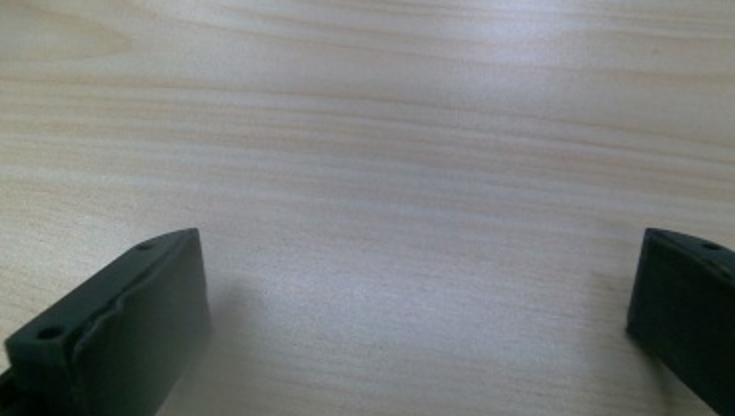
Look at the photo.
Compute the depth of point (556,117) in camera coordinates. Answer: Point (556,117) has a depth from the camera of 12.4 cm.
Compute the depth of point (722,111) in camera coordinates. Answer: Point (722,111) has a depth from the camera of 12.4 cm.
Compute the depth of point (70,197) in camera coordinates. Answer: Point (70,197) has a depth from the camera of 11.4 cm.
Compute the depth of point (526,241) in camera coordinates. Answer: Point (526,241) has a depth from the camera of 10.7 cm.
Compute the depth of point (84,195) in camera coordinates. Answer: Point (84,195) has a depth from the camera of 11.5 cm.
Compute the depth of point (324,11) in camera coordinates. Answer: Point (324,11) has a depth from the camera of 14.5 cm.
